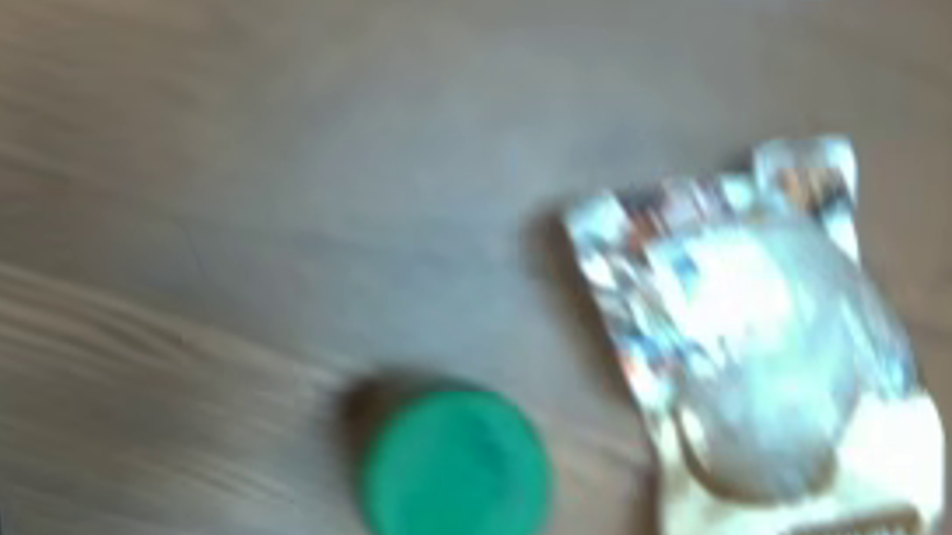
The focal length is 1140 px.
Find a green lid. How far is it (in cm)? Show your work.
Pixel: (460, 459)
Edges: (362, 486), (551, 486)
Size in the image = 551 - 362 = 189 px
Actual size ≈ 6.6 cm
Distance = focal length × actual size / size in the image = 1140 × 6.6 / 189 = 39.8 cm
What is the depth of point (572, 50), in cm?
51.3
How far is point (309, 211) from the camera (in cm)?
47.4
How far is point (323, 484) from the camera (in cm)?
46.0
